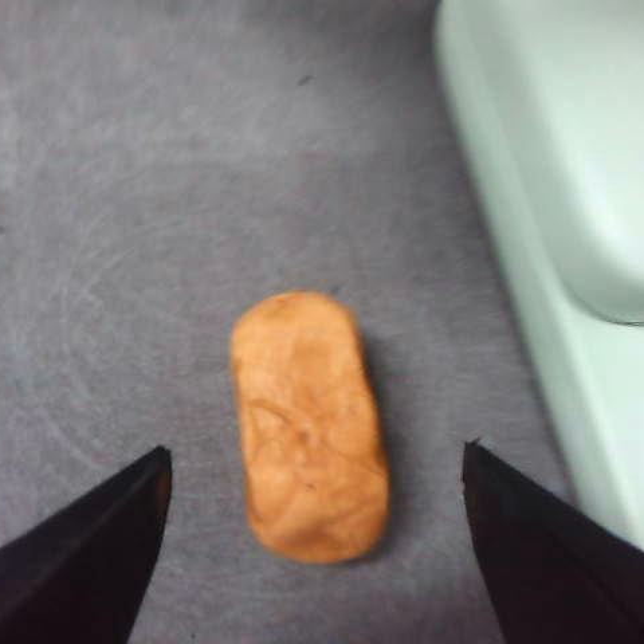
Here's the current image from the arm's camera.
Question: Forward distance along the gripper's axis, fingertips to the orange-brown potato at (315,472) (cm)? Reply in plain English.
Answer: Looking down the gripper's axis, the fingertips are behind the orange-brown potato at (315,472) by 5.7 centimetres.

Question: how far left-right is the orange-brown potato at (315,472) relative to the hand
I need it in cm. Reply in plain English.
Answer: The left-right offset of the orange-brown potato at (315,472) with respect to the end effector is 0.1 centimetres left.

Question: As seen by the hand camera, should the hand move up or down to line up on the orange-brown potato at (315,472)? Reply in plain English.
Answer: For pointing at the orange-brown potato at (315,472), the required shift in the wrist image is down.

